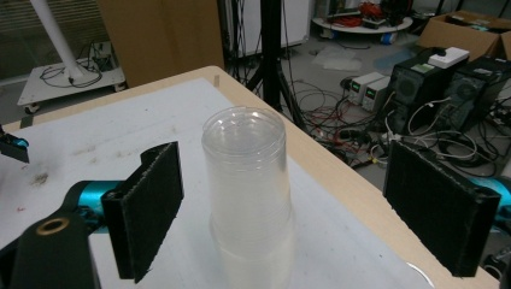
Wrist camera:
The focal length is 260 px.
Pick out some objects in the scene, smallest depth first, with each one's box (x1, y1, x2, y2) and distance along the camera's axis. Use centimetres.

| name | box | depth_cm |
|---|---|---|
| clear plastic cup | [202, 107, 295, 288] | 16.7 |
| white power strip | [428, 47, 469, 69] | 126.9 |
| black metal stand | [246, 0, 306, 130] | 143.4 |
| grey power supply unit | [362, 76, 390, 112] | 155.9 |
| cardboard box | [98, 0, 224, 87] | 176.0 |
| cardboard box | [417, 11, 511, 60] | 188.3 |
| white wheeled stand | [18, 0, 125, 114] | 194.5 |
| white round table | [312, 17, 412, 45] | 246.2 |

